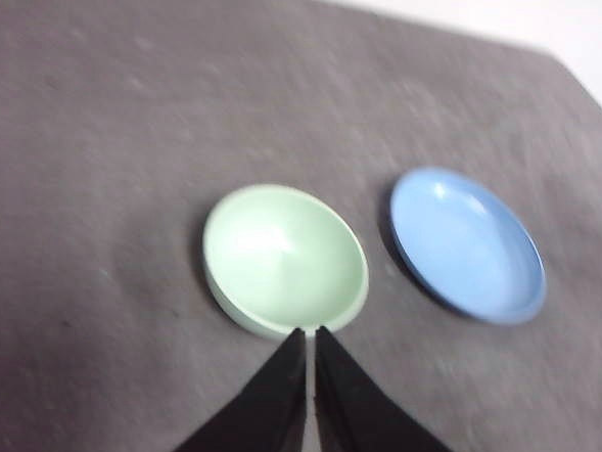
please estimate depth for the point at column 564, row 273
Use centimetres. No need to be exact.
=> The point at column 564, row 273 sits about 59 cm away.
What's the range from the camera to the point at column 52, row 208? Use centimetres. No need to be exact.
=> Roughly 37 cm from the viewpoint.
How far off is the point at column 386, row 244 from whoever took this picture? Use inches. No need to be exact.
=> Maybe 19 in.
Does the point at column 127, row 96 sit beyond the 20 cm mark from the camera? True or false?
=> True
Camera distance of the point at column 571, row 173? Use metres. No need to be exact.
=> Somewhere near 0.76 m.
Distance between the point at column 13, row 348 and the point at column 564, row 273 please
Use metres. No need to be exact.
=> I get 0.60 m.
